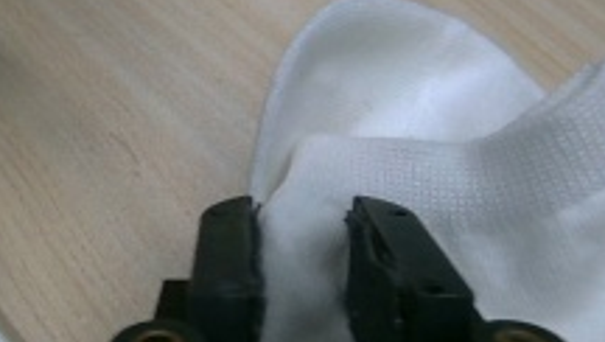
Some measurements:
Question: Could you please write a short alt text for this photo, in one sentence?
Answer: Black gripper jaws are positioned around a piece of white knitted fabric, likely a sock, on a wood-grain surface.

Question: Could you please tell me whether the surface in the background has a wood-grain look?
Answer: Yes, it has a light wood-grain look.

Question: How far is it from the white ankle sock at (x=508, y=172) over to the spot at (x=385, y=18)? In cm, please.
Answer: 3.5 cm

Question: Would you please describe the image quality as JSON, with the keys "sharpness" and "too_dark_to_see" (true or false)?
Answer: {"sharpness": "soft and somewhat blurry", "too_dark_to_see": false}

Question: What's the distance to the white ankle sock at (x=508, y=172) from the camera position? In cm, please.
Answer: 9.7 cm

